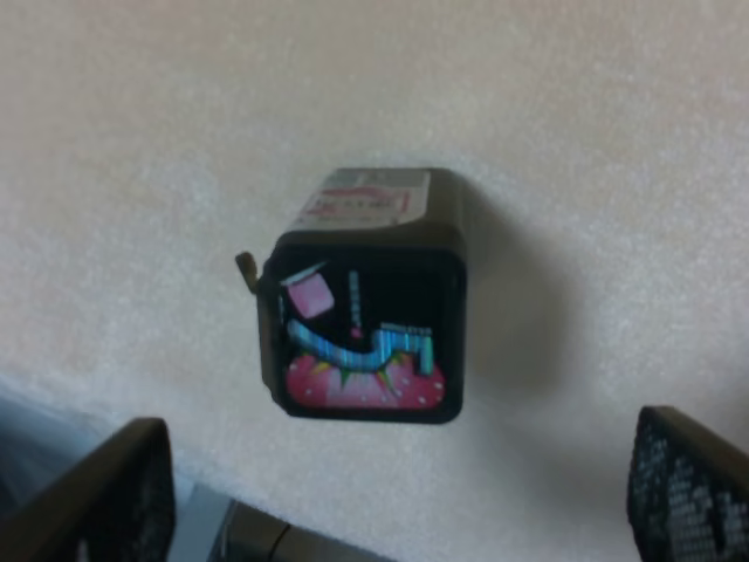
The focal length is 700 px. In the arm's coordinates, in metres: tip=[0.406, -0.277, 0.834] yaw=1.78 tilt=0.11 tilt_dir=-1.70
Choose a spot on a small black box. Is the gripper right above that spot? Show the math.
Small black box: at (362, 341)
Where the gripper would land: (409, 380)
Offset right in the image ≈ -0.010 m
Offset up in the image ≈ 0.009 m
Image right, in the arm's axes = (cos(yaw), sin(yaw)) = (cos(1.78), sin(1.78)) = (-0.208, 0.978)
Image up, in the arm's axes = (-sin(yaw), cos(yaw)) = (-0.978, -0.208)
Move = offset right × image right + offset up × image up = -0.010 × (-0.208, 0.978) + 0.009 × (-0.978, -0.208) = (-0.007, -0.012) m
Goal = tip + move = (0.406, -0.277) + (-0.007, -0.012) = (0.399, -0.289) m
Distance to move = √((-0.007)² + (-0.012)²) = 0.014 m
Lined up (within 0.02 m)? 0.014 < 0.02, so yes
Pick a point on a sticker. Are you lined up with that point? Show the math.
Sticker: at (357, 199)
Where the gripper would land: (409, 380)
Offset right in the image ≈ -0.015 m
Offset up in the image ≈ 0.031 m
Image right, in the arm's axes = (cos(yaw), sin(yaw)) = (cos(1.78), sin(1.78)) = (-0.208, 0.978)
Image up, in the arm's axes = (-sin(yaw), cos(yaw)) = (-0.978, -0.208)
Move = offset right × image right + offset up × image up = -0.015 × (-0.208, 0.978) + 0.031 × (-0.978, -0.208) = (-0.027, -0.021) m
Goal = tip + move = (0.406, -0.277) + (-0.027, -0.021) = (0.379, -0.298) m
Distance to move = √((-0.027)² + (-0.021)²) = 0.034 m
Lined up (within 0.02 m)? 0.034 ≥ 0.02, so no
